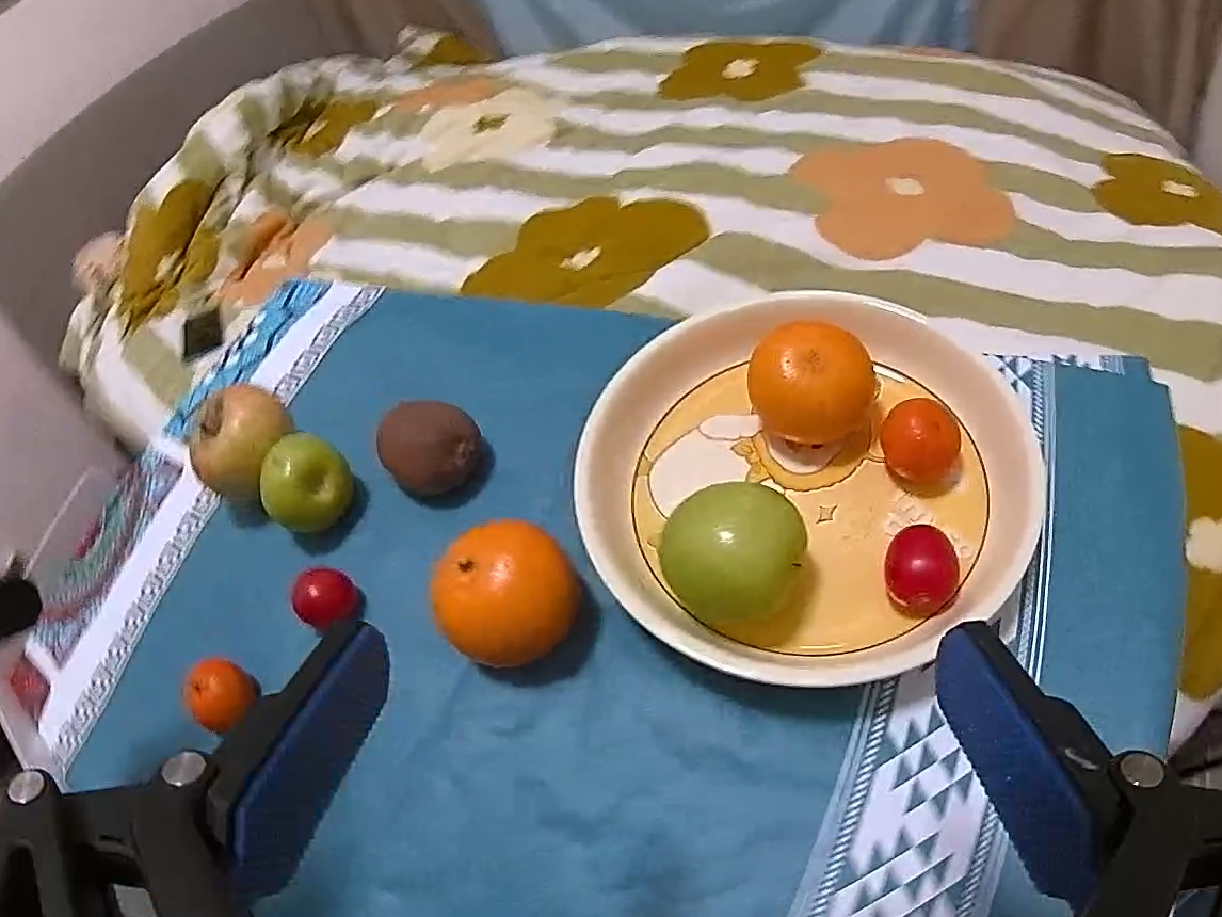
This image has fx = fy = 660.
Input: For someone standing behind the camera and looking the same way, is the red tomato at <321, 593> to their left or right?
Output: left
Input: If the two objects switched spots, which would shift left in the camera's view, the red tomato at <321, 593> or the green apple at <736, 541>?
Output: the green apple
Input: When packing a bag, which of the green apple or the cream oval bowl at <711, 343> is the less bulky item to fit in?
Output: the green apple
